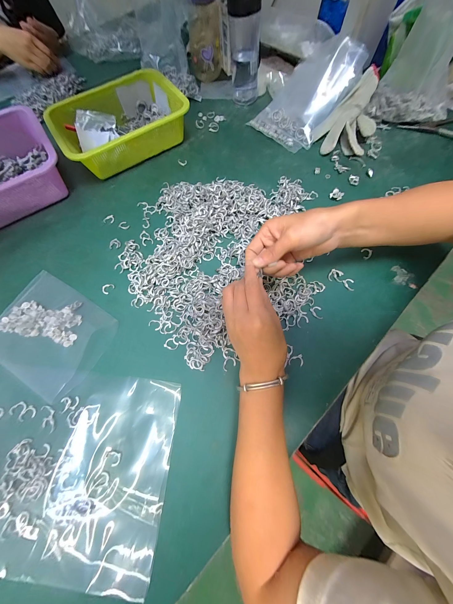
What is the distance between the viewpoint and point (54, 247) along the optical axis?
39.1cm

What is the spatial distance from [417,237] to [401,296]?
97 mm

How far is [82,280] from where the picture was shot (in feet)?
1.19

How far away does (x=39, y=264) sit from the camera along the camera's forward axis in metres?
0.38

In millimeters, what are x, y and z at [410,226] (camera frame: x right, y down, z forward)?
(232, -95, 257)

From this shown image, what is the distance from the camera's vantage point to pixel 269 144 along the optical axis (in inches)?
18.55

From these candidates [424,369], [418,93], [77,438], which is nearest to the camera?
[424,369]

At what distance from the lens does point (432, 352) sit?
0.695ft

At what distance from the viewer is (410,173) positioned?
418 mm

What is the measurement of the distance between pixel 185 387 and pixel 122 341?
4.90 inches

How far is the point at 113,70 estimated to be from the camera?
0.62 m

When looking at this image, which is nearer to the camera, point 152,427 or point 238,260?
point 152,427

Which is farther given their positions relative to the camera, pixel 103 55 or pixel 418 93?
pixel 103 55

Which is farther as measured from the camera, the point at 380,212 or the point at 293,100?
the point at 293,100

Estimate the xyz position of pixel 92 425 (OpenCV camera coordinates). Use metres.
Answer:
(-0.188, 0.173, 0.285)

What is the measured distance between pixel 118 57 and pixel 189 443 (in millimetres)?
992

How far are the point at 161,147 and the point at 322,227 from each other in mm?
435

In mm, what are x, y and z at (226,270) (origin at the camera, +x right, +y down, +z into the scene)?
(-1, -55, 353)

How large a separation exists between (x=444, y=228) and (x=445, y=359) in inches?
7.02

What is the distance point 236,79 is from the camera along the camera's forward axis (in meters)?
0.53

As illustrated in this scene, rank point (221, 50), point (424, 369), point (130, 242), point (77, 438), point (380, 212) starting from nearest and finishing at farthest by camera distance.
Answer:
point (424, 369), point (380, 212), point (77, 438), point (130, 242), point (221, 50)

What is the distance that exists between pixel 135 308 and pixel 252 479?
283mm

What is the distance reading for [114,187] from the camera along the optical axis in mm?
435
